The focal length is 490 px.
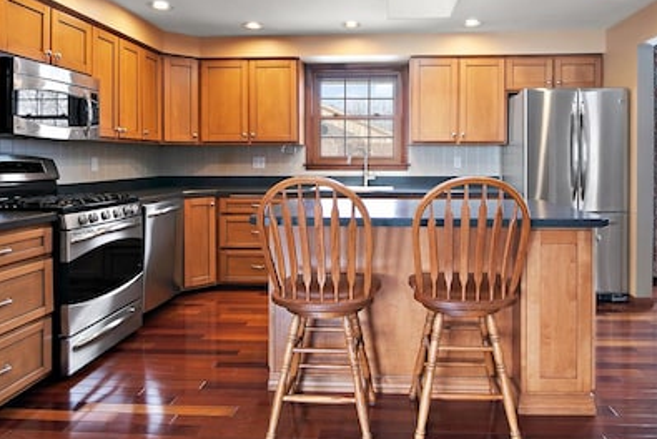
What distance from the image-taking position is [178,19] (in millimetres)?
4144

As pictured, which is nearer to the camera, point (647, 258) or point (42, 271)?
point (42, 271)

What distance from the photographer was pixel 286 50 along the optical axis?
181 inches

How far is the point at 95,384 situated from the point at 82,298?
47 centimetres

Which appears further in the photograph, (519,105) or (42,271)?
(519,105)

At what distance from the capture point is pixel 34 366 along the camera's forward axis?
2628 mm

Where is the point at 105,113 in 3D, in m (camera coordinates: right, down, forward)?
(-1.64, -0.80, 3.73)

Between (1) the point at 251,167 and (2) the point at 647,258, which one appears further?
(1) the point at 251,167

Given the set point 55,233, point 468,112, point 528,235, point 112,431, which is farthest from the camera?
point 468,112

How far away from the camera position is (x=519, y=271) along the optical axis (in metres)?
1.95

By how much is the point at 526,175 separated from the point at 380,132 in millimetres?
1612

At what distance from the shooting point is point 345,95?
5005 mm

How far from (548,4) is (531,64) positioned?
0.88 meters

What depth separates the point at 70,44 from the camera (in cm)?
333

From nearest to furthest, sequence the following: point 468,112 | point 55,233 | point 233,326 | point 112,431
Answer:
point 112,431
point 55,233
point 233,326
point 468,112

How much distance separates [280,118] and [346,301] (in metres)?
2.99

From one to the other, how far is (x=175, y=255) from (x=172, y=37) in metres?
2.04

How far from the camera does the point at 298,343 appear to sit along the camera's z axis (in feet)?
7.22

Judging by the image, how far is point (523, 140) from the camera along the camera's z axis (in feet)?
13.1

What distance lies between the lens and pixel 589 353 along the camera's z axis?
2173 mm

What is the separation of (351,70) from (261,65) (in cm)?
93

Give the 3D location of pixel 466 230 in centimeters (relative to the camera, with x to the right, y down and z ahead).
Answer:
(55, 4, 191)

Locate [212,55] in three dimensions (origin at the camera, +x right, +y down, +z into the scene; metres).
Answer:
(-1.11, -1.59, 4.69)
